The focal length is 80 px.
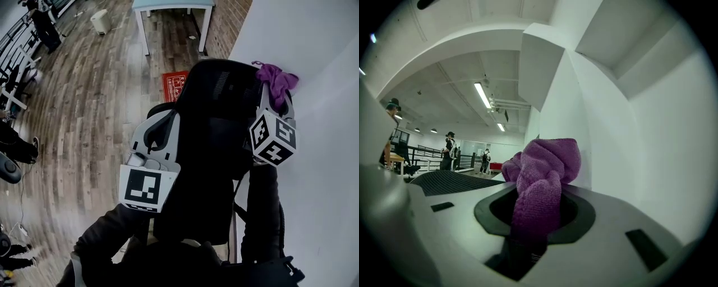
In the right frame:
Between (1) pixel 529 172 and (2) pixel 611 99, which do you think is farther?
(2) pixel 611 99

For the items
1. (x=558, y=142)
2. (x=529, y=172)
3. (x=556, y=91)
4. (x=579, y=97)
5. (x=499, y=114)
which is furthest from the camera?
(x=499, y=114)

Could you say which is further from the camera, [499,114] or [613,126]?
[499,114]

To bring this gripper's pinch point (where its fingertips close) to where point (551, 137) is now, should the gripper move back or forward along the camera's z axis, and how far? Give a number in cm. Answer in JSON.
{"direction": "forward", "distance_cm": 18.1}

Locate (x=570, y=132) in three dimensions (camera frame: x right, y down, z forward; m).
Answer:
(0.068, -0.018, 0.169)

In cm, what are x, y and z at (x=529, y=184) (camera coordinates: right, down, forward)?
(-0.8, 4.2, 7.7)

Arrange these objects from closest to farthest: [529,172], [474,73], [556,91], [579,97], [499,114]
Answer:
[529,172] → [579,97] → [556,91] → [474,73] → [499,114]

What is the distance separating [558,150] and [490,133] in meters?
5.07

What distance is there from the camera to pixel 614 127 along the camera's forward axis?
0.12m

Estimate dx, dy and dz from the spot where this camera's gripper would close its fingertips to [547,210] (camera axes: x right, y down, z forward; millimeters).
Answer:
(16, 4, -49)

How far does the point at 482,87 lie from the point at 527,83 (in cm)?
221.6

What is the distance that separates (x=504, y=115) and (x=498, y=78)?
1.49m

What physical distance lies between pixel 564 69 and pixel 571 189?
11.24 inches

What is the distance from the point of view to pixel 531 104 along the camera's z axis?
552mm

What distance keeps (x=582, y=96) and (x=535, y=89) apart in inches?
14.34

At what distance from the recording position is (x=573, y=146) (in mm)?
107

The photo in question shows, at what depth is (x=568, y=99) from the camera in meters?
0.18

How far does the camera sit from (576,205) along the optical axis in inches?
2.04

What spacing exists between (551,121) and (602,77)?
213 millimetres

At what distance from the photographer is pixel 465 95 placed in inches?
93.14

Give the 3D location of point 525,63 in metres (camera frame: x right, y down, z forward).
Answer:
(-0.056, -0.365, 0.313)

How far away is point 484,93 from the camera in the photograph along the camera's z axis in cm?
196.6

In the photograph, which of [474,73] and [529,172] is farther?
[474,73]

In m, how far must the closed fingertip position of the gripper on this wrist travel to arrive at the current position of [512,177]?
0.03

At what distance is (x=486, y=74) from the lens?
169.5 cm

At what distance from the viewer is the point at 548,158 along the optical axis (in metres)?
0.10

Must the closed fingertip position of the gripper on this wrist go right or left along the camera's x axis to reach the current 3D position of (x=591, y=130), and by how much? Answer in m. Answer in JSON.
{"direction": "right", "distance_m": 0.086}
